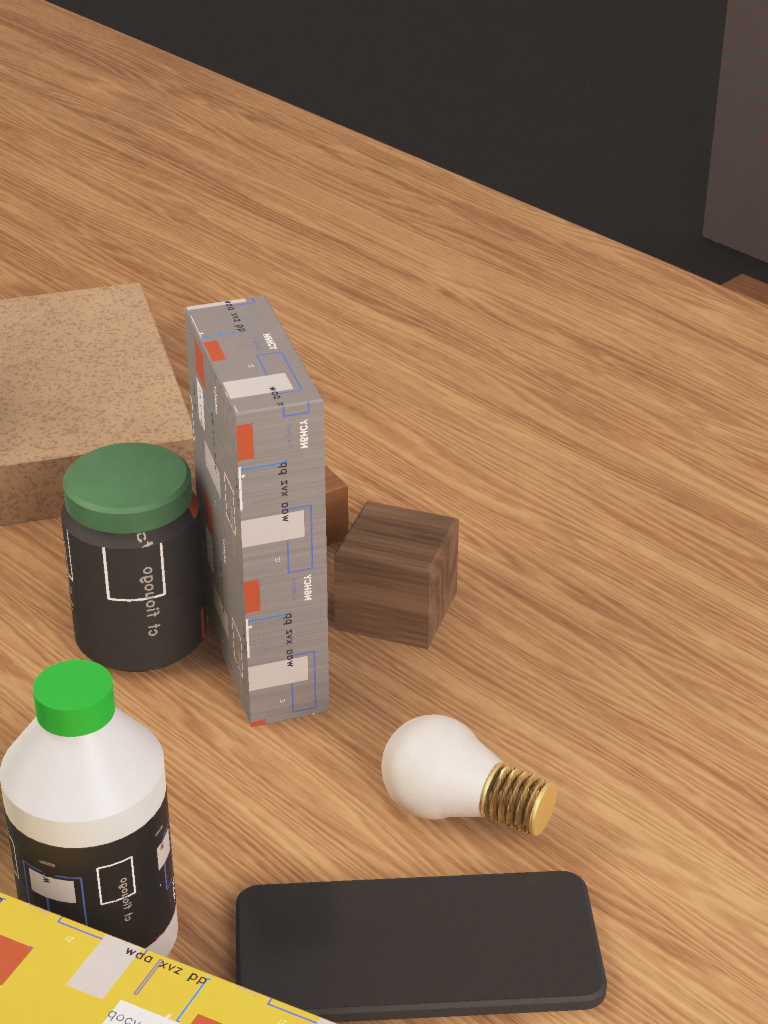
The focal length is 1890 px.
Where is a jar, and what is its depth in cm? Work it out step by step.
Location: (133, 556)
Edges: (125, 443), (141, 671)
Apparent size = sqrt((141 - 125)^2 + (671 - 443)^2) = 229 px
Real size ≈ 11.1 cm
Distance from the camera = focal length * real size / apparent size = 1890 * 11.1 / 229 = 91.6 cm
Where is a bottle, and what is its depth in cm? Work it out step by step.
Location: (91, 811)
Edges: (72, 660), (95, 928)
Apparent size = sqrt((95 - 72)^2 + (928 - 660)^2) = 269 px
Real size ≈ 10.9 cm
Distance from the camera = focal length * real size / apparent size = 1890 * 10.9 / 269 = 76.6 cm
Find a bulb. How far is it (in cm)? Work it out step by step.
Location: (461, 777)
Edges: (382, 758), (556, 787)
Apparent size = sqrt((556 - 382)^2 + (787 - 758)^2) = 176 px
Real size ≈ 7.7 cm
Distance from the camera = focal length * real size / apparent size = 1890 * 7.7 / 176 = 82.7 cm
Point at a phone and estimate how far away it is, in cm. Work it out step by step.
Location: (422, 946)
Edges: (236, 956), (597, 939)
Apparent size = sqrt((597 - 236)^2 + (956 - 939)^2) = 361 px
Real size ≈ 14.8 cm
Distance from the camera = focal length * real size / apparent size = 1890 * 14.8 / 361 = 77.5 cm
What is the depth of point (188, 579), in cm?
91.0
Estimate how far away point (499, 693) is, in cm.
91.7
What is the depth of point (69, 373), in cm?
109.0
